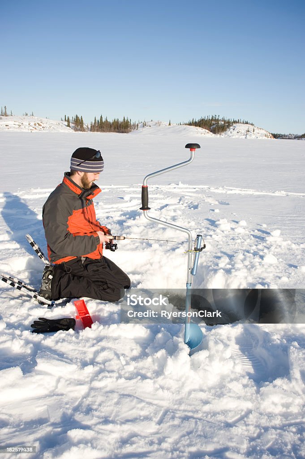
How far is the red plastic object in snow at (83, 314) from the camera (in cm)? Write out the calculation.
Edges: (77, 300), (89, 328)
True span ≈ 27.8 cm
Span in pixels = √((89 − 77)² + (328 − 300)²) = 30 px
Focal length ≈ 290 px
Depth = focal length × true span / span in pixels = 290 × 27.8 / 30 = 268.7 cm
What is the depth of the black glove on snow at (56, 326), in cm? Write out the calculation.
Edges: (30, 325), (75, 325)
True span ≈ 37.9 cm
Span in pixels = 75 − 30 = 45 px
Depth = focal length × true span / span in pixels = 290 × 37.9 / 45 = 244.2 cm
